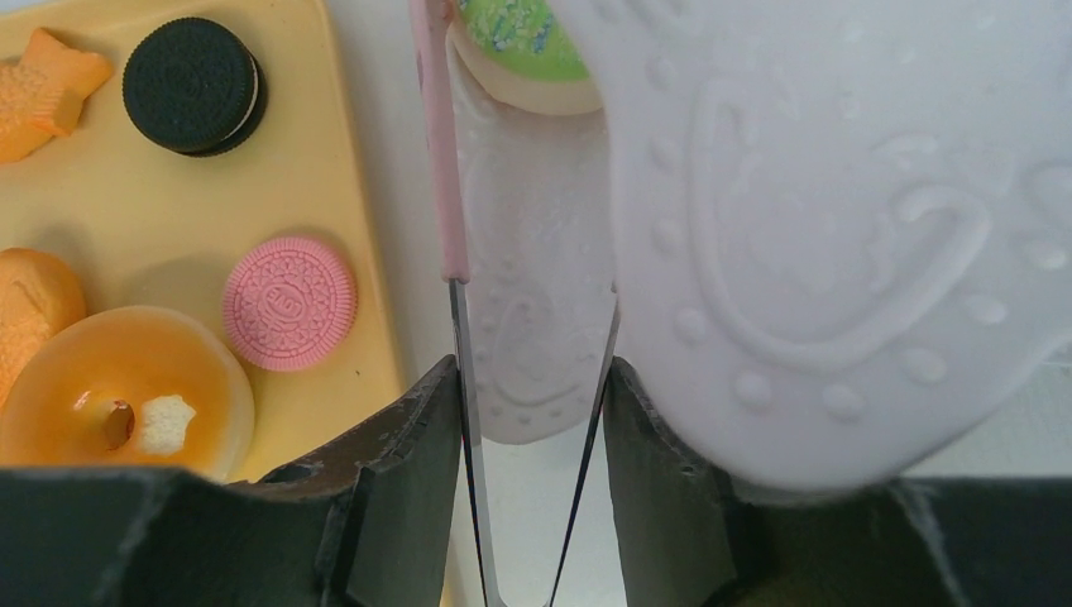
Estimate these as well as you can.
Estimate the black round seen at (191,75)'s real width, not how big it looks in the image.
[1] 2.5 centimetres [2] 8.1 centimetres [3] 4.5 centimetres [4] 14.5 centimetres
[3]
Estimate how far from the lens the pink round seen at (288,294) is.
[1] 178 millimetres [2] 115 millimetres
[1]
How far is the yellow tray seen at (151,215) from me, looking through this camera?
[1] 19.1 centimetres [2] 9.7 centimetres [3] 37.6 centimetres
[1]
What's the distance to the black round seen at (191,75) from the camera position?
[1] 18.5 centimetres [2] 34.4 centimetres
[1]
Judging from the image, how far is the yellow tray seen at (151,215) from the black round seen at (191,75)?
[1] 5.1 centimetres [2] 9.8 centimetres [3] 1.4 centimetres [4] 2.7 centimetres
[1]
